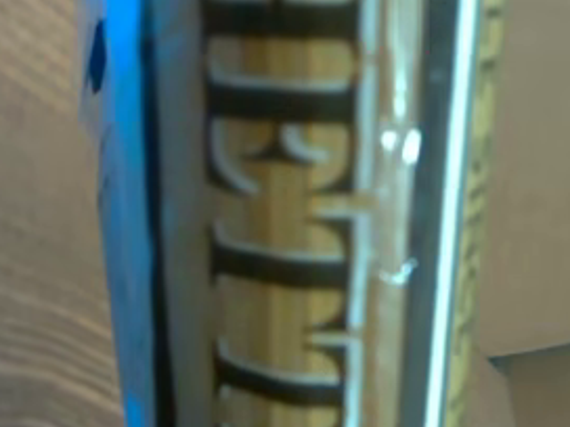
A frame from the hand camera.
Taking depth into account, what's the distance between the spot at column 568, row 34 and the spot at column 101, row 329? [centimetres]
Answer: 23.4 centimetres
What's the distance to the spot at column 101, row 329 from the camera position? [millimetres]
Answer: 213 millimetres
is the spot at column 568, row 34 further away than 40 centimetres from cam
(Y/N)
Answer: N
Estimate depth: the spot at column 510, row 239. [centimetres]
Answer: 47.7 centimetres
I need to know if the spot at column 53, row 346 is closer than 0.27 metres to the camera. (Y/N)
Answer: Y
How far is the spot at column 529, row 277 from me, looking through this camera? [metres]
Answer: 0.539 metres
